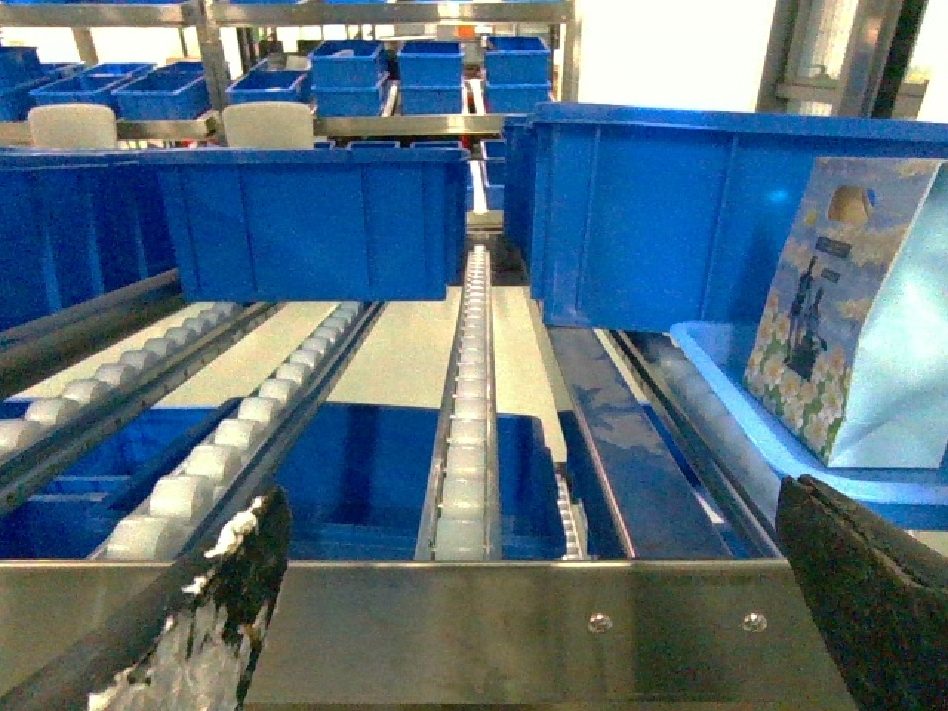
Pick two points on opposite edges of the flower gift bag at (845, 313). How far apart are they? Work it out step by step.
Physical size ≈ 17.0 cm
Edge pixels: (845, 159), (845, 465)
Size in pixels = 465 - 159 = 306 px
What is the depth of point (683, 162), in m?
0.442
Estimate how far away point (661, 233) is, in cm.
46.4
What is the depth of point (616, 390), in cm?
37.1
